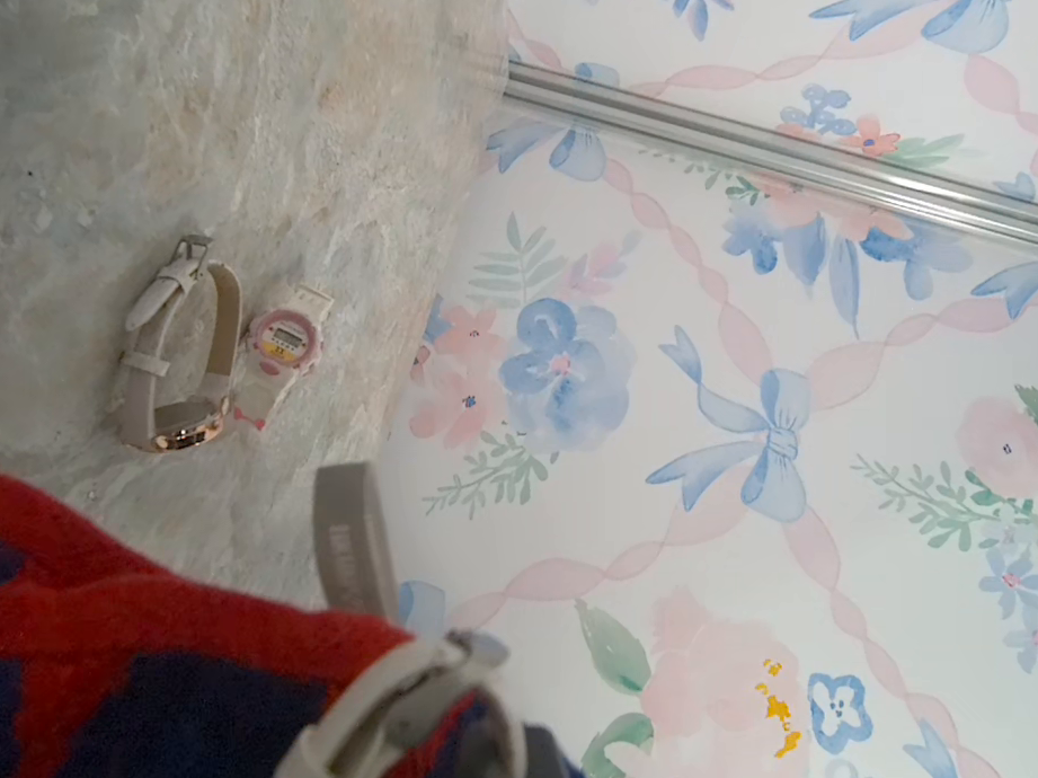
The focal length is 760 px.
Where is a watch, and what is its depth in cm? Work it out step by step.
Pixel: (176, 425)
Edge pixels: (166, 451), (193, 235)
Span in pixels = sqrt((193 - 166)^2 + (451 - 235)^2) = 218 px
Actual span: about 7.1 cm
Depth = focal length * actual span / span in pixels = 760 * 7.1 / 218 = 24.8 cm
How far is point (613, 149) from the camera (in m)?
0.806
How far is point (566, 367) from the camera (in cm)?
75.3
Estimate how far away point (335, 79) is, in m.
0.359
